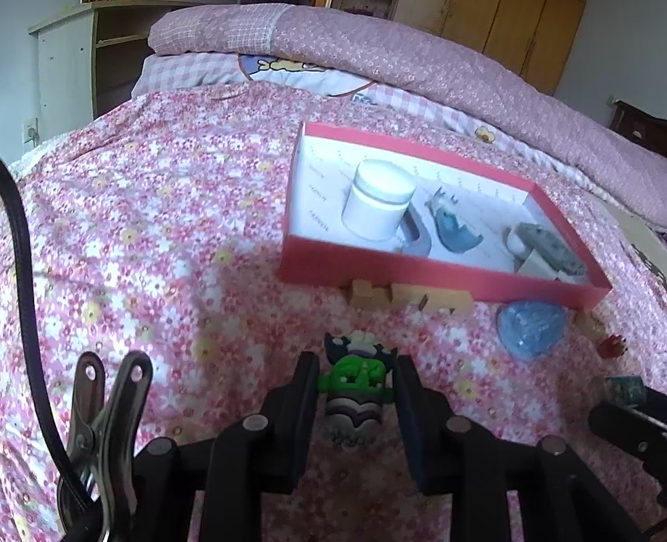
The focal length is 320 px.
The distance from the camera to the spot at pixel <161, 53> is 0.514 meters.
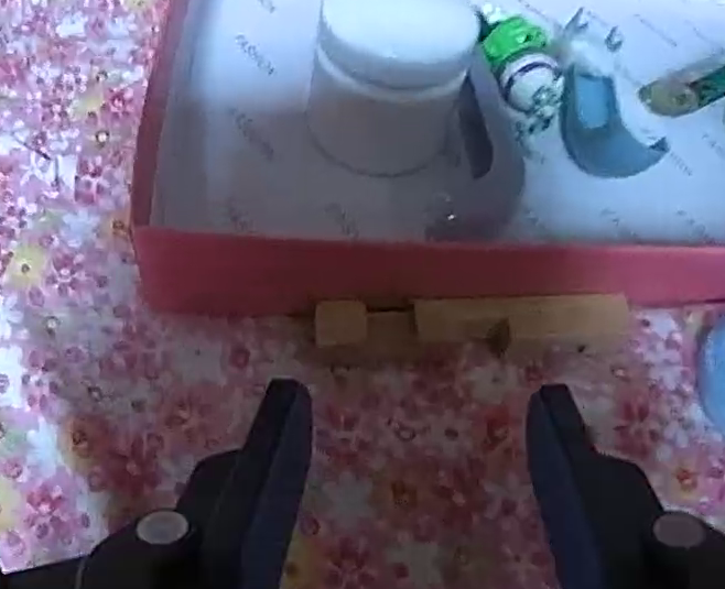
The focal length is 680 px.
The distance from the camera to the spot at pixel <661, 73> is 0.227 meters.
